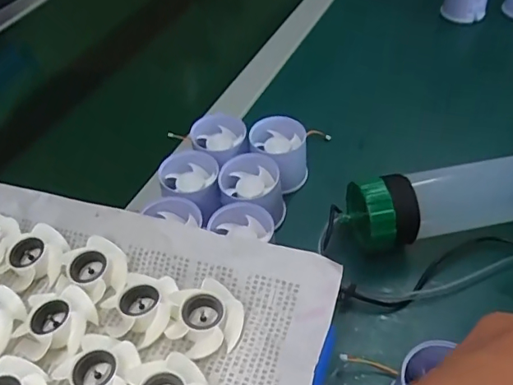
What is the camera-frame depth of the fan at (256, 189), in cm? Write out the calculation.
Edge pixels: (275, 162), (275, 229)
Actual span parallel to the image plane: about 5.8 cm
Span in the image = 229 - 162 = 67 px
Focal length: about 500 px
Depth = focal length * actual span / span in the image = 500 * 5.8 / 67 = 43.3 cm
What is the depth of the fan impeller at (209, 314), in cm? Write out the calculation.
Edge pixels: (204, 278), (204, 358)
Actual span parallel to the image plane: about 4.5 cm
Span in the image = 358 - 278 = 80 px
Depth = focal length * actual span / span in the image = 500 * 4.5 / 80 = 28.1 cm
